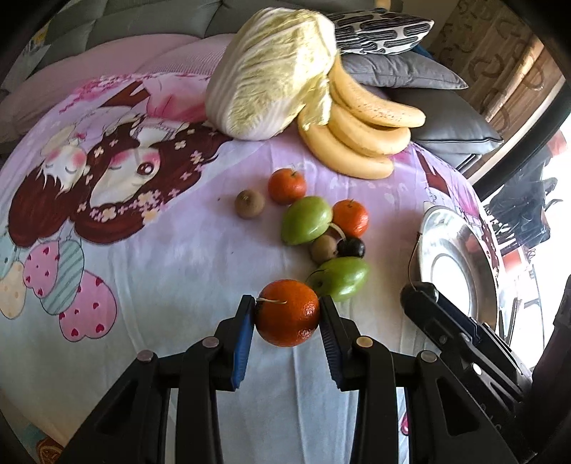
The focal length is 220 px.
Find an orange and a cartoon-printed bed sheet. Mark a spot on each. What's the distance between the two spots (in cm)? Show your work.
Orange: pixel (287, 313), depth ≈ 10.3 cm
Cartoon-printed bed sheet: pixel (143, 278), depth ≈ 14.9 cm
Difference across the image ≈ 11.6 cm
Depth difference = 14.9 − 10.3 = 4.6 cm
Straight-line distance = √(difference across the image² + depth difference²) = √(11.6² + 4.6²) = 12.5 cm
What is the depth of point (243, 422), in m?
0.12
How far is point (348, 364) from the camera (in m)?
0.07
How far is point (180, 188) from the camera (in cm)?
19.2
